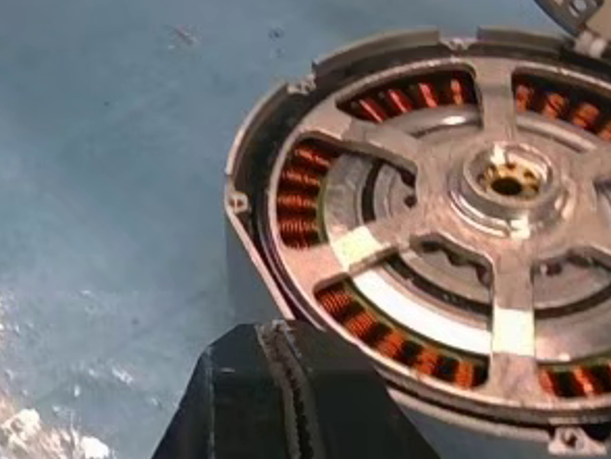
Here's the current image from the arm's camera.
(1) What's the length of the vector from the point at (x=104, y=208) to the point at (x=9, y=30)?
(A) 110 millimetres
(B) 75 millimetres
(C) 51 millimetres
(D) 162 millimetres
Solution: B
(2) Does the point at (x=179, y=69) or the point at (x=248, y=140) sit farther from the camera?
(A) the point at (x=179, y=69)
(B) the point at (x=248, y=140)
Solution: A
(3) Using depth, how far is the point at (x=310, y=420) from the point at (x=248, y=140)?
(A) 59 millimetres
(B) 90 millimetres
(C) 138 millimetres
Solution: B
(4) Is the point at (x=177, y=219) more remote from the camera than the point at (x=9, y=30)?
(A) Yes
(B) No
Solution: B
(5) Can you tell how far the point at (x=327, y=210) is from the camera?
(A) 100 millimetres
(B) 148 millimetres
Solution: B
